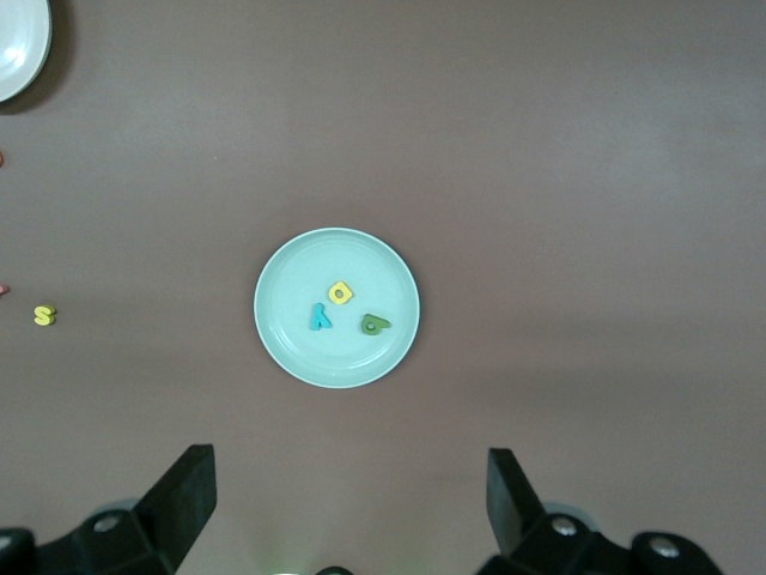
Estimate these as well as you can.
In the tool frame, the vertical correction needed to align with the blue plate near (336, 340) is 0.054 m down.
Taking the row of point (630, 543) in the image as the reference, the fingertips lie above it.
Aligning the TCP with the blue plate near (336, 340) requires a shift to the left.
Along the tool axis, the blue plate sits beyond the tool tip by 0.418 m.
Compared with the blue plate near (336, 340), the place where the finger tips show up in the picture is lower.
